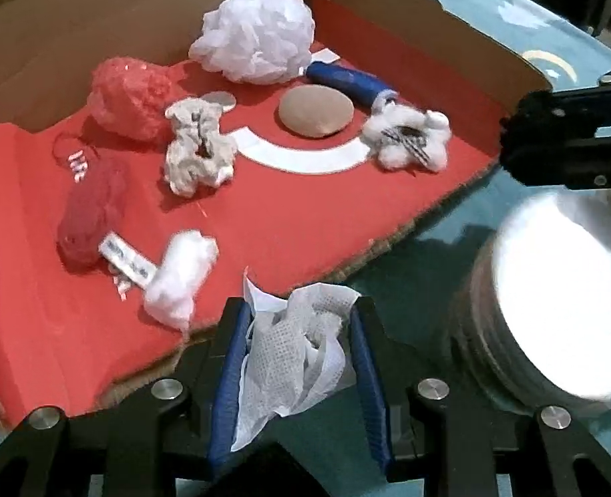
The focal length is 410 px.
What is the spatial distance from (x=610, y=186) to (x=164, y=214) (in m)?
0.23

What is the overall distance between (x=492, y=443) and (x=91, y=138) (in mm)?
324

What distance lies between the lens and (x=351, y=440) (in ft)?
0.59

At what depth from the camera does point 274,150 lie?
0.894ft

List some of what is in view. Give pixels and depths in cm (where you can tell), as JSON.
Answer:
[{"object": "crumpled white wipe", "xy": [294, 354], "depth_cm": 10.7}, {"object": "silver tin", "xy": [575, 300]}, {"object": "red-lined cardboard box", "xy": [274, 207], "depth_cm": 24.7}]

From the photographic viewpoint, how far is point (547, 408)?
0.226 feet

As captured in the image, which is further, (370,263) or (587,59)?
(587,59)

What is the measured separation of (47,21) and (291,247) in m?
0.25

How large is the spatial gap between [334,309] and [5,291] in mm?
192

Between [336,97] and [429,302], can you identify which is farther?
[336,97]

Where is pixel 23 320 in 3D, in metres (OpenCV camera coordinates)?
(-0.153, 0.044, 0.185)

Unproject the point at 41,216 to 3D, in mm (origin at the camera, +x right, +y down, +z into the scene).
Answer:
(-179, -17, 238)

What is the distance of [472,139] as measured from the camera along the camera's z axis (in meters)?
0.27

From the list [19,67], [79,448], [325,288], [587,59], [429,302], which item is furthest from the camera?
[587,59]

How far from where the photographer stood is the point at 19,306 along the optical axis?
0.619 feet

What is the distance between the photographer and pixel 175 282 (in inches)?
7.80

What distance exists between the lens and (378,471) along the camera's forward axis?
6.77 inches

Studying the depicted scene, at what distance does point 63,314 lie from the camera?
0.663 feet
